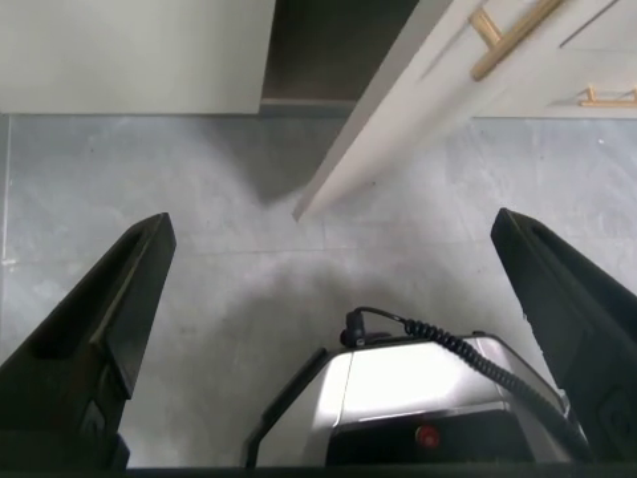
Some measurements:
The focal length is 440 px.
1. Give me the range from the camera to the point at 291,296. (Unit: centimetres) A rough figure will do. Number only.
78
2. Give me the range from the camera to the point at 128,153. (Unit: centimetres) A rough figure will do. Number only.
76
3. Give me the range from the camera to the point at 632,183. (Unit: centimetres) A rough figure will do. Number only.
98
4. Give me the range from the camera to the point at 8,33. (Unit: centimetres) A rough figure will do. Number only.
46
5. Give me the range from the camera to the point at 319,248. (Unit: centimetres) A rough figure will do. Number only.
80
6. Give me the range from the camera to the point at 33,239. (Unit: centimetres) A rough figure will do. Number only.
70
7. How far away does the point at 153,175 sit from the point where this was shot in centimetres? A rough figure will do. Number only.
76
